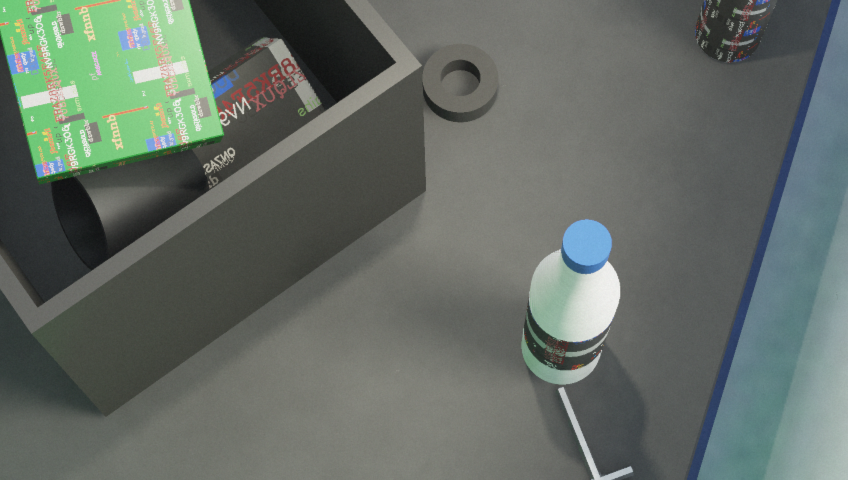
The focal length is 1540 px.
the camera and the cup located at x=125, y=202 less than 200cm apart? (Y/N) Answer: Y
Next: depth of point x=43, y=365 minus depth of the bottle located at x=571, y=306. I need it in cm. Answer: It's 16.1cm farther away.
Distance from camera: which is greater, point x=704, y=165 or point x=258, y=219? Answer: Point x=704, y=165 is more distant.
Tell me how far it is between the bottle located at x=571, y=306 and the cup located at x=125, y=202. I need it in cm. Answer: My estimate is 31.0cm.
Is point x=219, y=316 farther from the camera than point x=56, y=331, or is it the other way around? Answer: It would be point x=219, y=316.
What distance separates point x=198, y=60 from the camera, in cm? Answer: Roughly 103.5cm from the viewpoint.
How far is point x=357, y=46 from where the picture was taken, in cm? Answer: Point x=357, y=46 sits about 106.9cm away.
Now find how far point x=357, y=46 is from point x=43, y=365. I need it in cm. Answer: Somewhere around 34.8cm.
